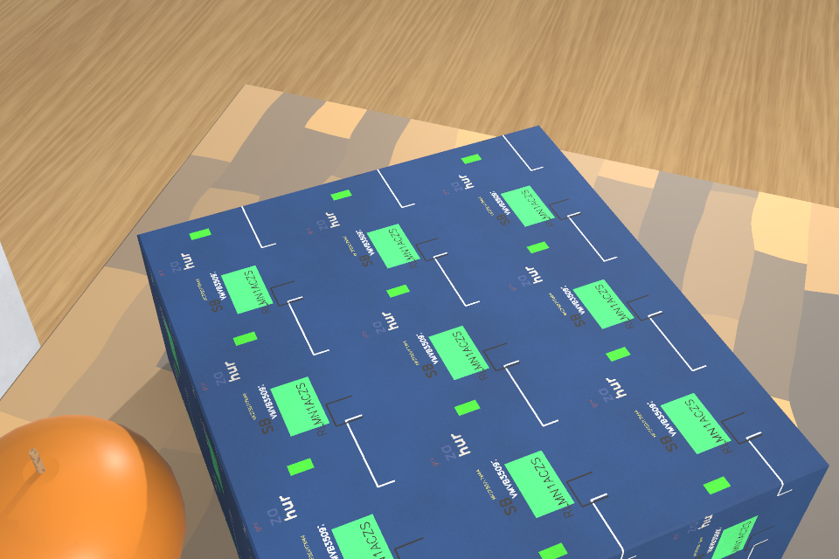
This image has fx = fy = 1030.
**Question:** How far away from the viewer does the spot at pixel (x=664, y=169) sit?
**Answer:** about 170.4 cm

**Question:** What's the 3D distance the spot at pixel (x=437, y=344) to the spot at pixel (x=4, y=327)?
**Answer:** about 59.8 cm

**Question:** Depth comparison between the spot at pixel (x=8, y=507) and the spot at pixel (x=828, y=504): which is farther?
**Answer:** the spot at pixel (x=828, y=504)

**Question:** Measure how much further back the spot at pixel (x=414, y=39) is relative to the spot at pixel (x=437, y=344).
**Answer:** about 160.2 cm

